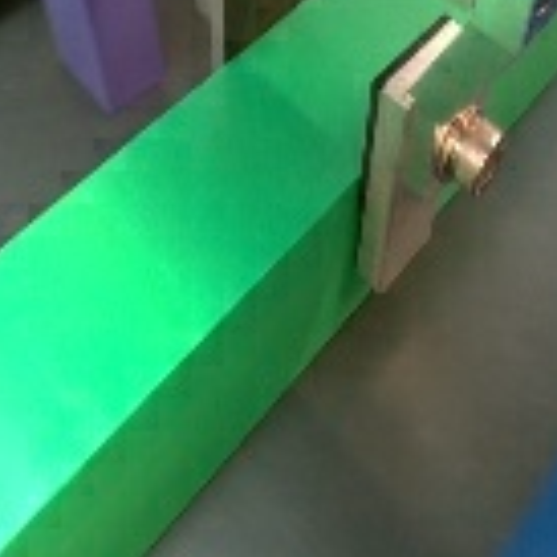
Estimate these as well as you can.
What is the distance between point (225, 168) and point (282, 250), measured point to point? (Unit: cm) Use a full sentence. Measured point to point, point (225, 168) and point (282, 250) are 1.8 centimeters apart.
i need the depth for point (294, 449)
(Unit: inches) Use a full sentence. The z-distance from the camera to point (294, 449) is 5.3 inches.
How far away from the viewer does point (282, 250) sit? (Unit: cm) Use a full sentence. From the viewpoint of this photo, point (282, 250) is 11.3 centimeters away.
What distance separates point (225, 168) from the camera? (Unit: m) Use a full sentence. From the lens, point (225, 168) is about 0.122 meters away.
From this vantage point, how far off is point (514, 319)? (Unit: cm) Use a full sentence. The range from the camera to point (514, 319) is 15.0 centimeters.
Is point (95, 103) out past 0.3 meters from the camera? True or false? False.
